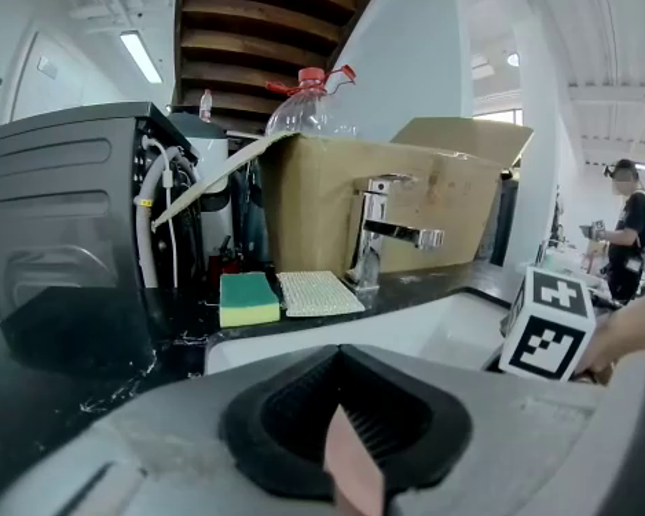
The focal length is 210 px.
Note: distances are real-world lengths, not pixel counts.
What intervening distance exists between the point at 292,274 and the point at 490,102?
5.700 metres

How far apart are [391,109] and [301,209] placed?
1.048 metres

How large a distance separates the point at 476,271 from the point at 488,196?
7.86 inches

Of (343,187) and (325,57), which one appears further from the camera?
(325,57)

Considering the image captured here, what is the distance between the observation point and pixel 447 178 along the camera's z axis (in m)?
0.356

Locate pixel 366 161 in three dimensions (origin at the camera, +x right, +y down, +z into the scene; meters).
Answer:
(0.068, -0.149, 0.295)

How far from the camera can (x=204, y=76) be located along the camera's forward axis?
1181 millimetres

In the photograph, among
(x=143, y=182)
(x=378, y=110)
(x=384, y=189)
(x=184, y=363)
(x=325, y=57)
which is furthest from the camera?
(x=325, y=57)

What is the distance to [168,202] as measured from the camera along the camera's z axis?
36.7 cm

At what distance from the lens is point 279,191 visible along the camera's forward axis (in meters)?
0.356

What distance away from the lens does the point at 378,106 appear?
3.367 feet

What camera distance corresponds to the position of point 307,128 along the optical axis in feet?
1.267

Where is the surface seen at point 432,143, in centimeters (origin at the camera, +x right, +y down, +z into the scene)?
(40.6, -41.7, 63.8)

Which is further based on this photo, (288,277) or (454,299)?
(454,299)

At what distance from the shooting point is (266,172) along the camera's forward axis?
1.492ft

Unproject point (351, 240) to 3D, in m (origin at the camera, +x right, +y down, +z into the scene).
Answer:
(0.046, -0.028, 0.324)

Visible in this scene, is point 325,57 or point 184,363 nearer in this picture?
point 184,363

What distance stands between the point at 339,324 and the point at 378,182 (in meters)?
0.197

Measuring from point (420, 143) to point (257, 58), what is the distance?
4.817 ft

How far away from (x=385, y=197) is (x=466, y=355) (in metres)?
0.324

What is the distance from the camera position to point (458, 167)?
0.352 m

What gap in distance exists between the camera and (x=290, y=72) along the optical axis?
4.355ft

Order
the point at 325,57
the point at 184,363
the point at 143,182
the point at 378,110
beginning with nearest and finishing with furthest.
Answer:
the point at 184,363 → the point at 143,182 → the point at 378,110 → the point at 325,57
